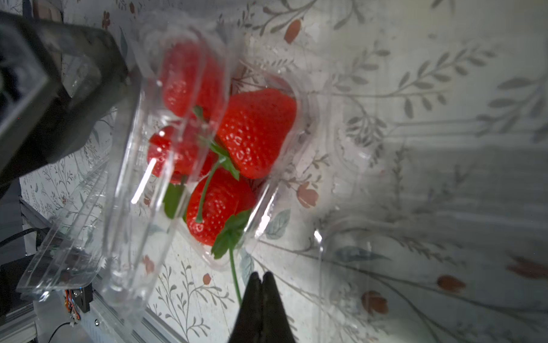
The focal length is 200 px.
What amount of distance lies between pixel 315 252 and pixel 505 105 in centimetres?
9.3

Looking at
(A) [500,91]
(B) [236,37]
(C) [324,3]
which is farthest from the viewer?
(B) [236,37]

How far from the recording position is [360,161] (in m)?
0.097

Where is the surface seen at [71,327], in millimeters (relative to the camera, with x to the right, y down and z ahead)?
(-367, 262, 352)

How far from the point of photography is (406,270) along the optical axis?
0.307 ft

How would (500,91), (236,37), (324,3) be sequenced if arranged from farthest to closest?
(236,37), (324,3), (500,91)

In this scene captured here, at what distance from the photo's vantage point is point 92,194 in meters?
0.241

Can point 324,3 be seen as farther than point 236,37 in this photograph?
No

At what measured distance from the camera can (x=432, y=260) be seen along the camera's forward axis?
88mm

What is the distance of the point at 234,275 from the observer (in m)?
0.139

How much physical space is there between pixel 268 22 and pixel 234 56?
2.7cm

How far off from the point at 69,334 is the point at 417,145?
0.596 m

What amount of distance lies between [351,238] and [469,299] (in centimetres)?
4.5

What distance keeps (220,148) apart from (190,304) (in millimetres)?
148

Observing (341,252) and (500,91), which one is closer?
(500,91)

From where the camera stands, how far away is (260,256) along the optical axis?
0.131m

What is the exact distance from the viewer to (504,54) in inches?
2.83

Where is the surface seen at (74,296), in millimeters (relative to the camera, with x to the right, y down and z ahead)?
(-299, 175, 291)

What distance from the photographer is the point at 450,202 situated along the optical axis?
0.274ft

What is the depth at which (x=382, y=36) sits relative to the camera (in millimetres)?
87

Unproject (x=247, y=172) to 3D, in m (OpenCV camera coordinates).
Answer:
(-0.013, 0.000, 0.096)

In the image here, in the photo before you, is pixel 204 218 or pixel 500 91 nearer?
pixel 500 91

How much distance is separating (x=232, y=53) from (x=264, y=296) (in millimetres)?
122
